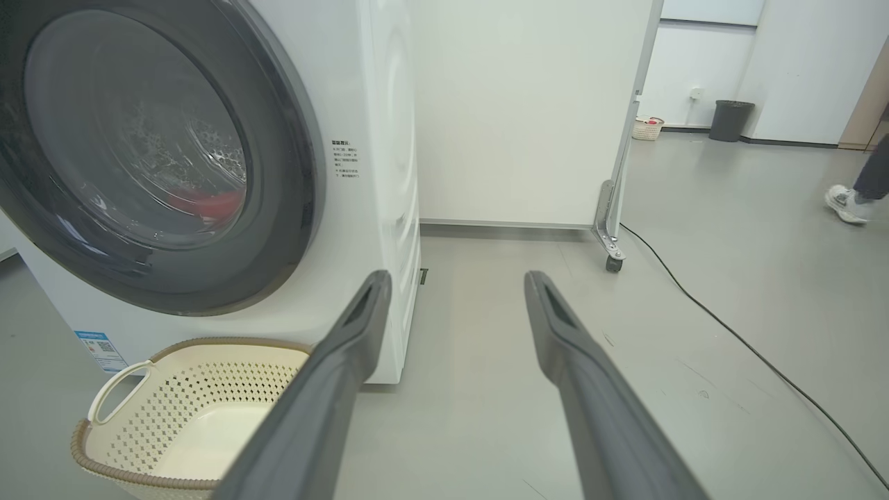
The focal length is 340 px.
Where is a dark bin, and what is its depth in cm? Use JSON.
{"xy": [734, 120], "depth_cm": 231.7}
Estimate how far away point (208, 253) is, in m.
0.453
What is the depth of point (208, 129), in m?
0.442
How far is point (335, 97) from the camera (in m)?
0.365
